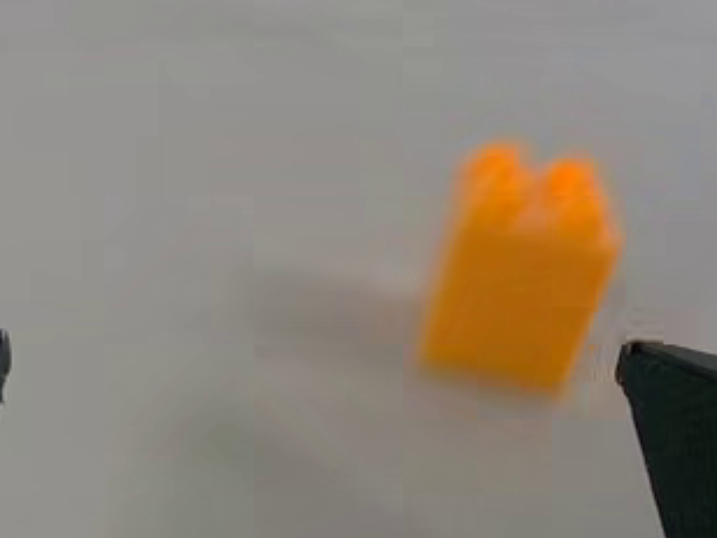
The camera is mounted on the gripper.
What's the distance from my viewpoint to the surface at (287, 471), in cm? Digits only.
15.4

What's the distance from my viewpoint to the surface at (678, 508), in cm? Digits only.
9.3

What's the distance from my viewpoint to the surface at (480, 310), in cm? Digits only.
18.2

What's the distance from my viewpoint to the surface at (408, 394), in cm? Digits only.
17.9

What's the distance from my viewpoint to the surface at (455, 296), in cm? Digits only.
18.1

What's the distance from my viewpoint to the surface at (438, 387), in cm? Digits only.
18.2

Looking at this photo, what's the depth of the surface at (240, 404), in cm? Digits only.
16.7

